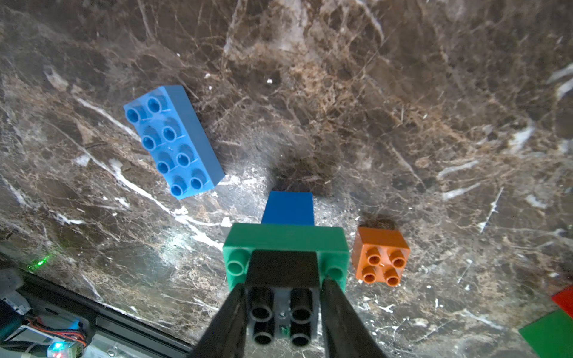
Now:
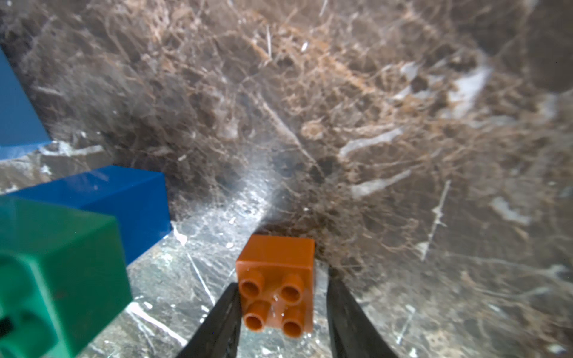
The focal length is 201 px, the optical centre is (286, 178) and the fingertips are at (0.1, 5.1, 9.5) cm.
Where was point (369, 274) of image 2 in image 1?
[446, 243]
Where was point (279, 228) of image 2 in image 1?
[390, 221]
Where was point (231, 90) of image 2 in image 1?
[371, 141]
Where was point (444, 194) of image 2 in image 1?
[499, 195]
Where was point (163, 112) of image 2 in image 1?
[319, 155]
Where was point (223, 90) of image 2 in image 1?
[366, 141]
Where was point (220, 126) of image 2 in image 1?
[359, 162]
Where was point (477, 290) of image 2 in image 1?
[512, 246]
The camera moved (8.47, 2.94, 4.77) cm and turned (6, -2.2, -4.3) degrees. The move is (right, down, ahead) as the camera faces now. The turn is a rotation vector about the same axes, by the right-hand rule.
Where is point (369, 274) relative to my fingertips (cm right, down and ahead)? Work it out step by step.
Match in image 1: (446, 243)
Lens distortion: small
With the camera's turn undone = (446, 243) rotated by (-6, 2.2, 4.3) degrees = (460, 283)
Disparity in x = 460 - 369 = 91 px
Pixels from centre = 460 - 286 = 174 px
Depth = (focal length · move right - pixels from centre · move ahead) / disparity = (201 · 8.47 - 174 · 4.77) / 91 = (1702.47 - 829.98) / 91 = 872.49 / 91 = 9.6 cm
Right of the camera ≈ 4.0 cm
Down from the camera ≈ 4.3 cm
From the fingertips = (right, down, depth) - fingertips = (4.0, 4.3, 9.6) - (0.1, 5.1, 9.5) = (3.9, -0.8, 0.1) cm
Would closing now pinch that exact spot? maybe
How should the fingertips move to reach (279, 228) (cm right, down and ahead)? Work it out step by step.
Match in image 1: (390, 221)
Lens distortion: small
With the camera's turn undone = (390, 221) rotated by (-6, 2.2, 4.3) degrees = (399, 253)
Disparity in x = 399 - 279 = 120 px
Pixels from centre = 399 - 286 = 113 px
Depth = (focal length · move right - pixels from centre · move ahead) / disparity = (201 · 8.47 - 113 · 4.77) / 120 = (1702.47 - 539.01) / 120 = 1163.46 / 120 = 9.7 cm
Right of the camera = (x - centre x) · depth / focal length = (279 - 286) · 9.7 / 201 = -0.3 cm
Down from the camera = (y - centre y) · depth / focal length = (228 - 178) · 9.7 / 201 = 2.4 cm
From the fingertips = (right, down, depth) - fingertips = (-0.3, 2.4, 9.7) - (0.1, 5.1, 9.5) = (-0.4, -2.7, 0.2) cm
Would closing now pinch that exact spot? no
